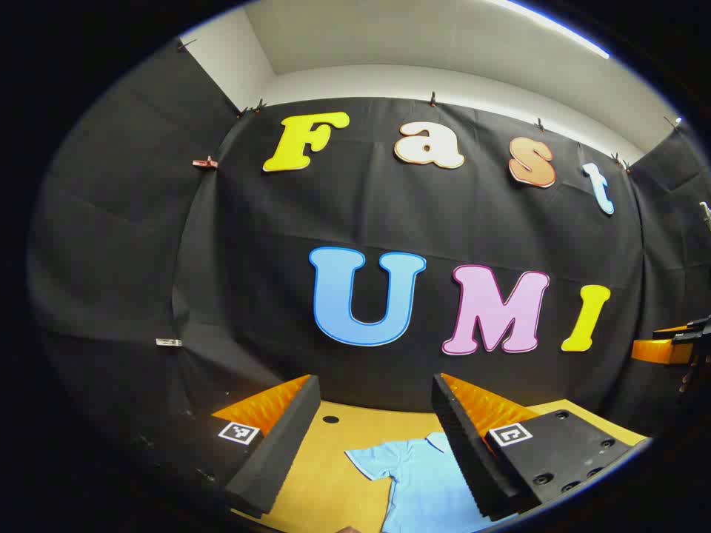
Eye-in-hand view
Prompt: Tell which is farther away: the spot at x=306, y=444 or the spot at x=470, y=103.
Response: The spot at x=470, y=103.

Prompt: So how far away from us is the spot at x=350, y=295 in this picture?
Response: 66.5 cm.

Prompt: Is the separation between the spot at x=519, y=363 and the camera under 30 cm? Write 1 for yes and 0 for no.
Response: 0

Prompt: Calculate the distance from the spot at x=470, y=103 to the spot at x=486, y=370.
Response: 123.4 cm.

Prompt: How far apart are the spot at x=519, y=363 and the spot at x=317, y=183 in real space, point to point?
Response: 96.3 cm.

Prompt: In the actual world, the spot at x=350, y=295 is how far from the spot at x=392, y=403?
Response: 47.3 cm.

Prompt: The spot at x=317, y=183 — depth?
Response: 70.8 cm.

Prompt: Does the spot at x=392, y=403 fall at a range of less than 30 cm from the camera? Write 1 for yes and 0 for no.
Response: 0

